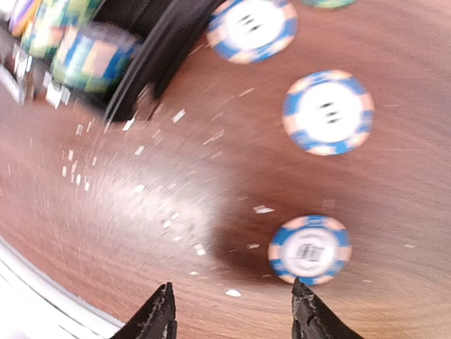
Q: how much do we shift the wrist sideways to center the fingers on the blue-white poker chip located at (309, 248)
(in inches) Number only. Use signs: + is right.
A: 1.6
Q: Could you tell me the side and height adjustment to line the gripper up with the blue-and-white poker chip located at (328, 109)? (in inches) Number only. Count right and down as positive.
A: 1.8, -2.8
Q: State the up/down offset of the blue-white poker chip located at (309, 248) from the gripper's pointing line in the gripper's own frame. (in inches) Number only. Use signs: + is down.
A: -0.1
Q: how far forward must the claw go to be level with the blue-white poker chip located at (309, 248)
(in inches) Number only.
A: 1.0
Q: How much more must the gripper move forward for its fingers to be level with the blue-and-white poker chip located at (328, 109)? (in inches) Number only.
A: 1.7
